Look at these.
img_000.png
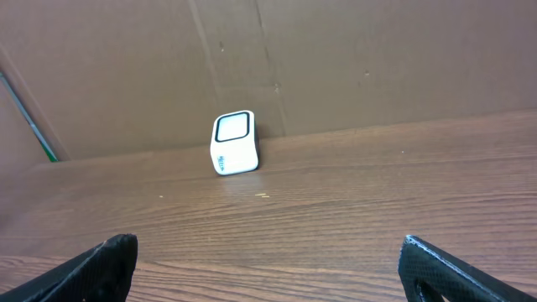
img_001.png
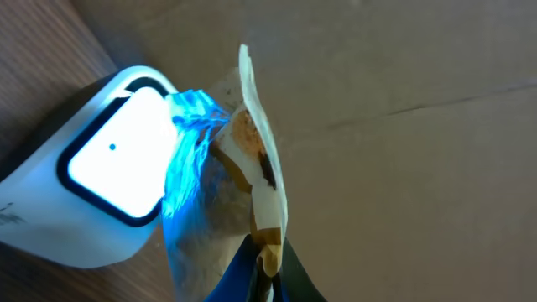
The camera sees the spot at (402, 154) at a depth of 25.6cm.
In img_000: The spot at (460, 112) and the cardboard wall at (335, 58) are 27.1cm apart.
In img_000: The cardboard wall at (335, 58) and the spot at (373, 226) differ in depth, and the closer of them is the spot at (373, 226).
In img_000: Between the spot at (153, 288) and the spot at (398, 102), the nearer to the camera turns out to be the spot at (153, 288).
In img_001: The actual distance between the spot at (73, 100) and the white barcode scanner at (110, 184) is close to 8.2cm.
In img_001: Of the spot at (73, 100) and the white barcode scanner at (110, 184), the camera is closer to the white barcode scanner at (110, 184).
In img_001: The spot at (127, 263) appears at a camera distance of 23.6cm.
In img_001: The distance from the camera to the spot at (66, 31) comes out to 22.8cm.
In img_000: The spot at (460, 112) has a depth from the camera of 54.1cm.
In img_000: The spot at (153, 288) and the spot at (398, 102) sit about 54.5cm from each other.
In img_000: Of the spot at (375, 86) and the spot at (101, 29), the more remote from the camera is the spot at (101, 29).
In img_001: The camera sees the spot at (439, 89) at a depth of 21.2cm.
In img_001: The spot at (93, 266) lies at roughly 19.2cm from the camera.
